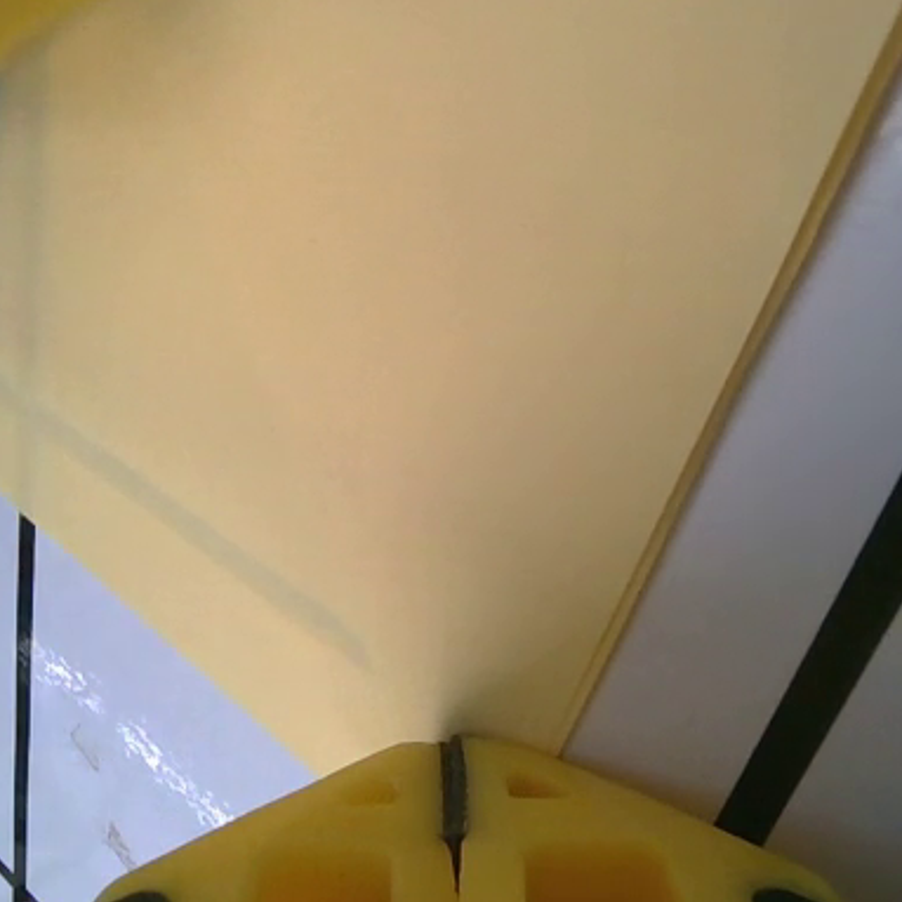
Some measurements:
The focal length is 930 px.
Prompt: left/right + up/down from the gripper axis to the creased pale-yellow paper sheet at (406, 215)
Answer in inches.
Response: Go 0.2 in left and 2.2 in up.

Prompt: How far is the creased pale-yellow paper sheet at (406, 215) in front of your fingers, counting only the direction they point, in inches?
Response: 0.5 in along the approach axis.

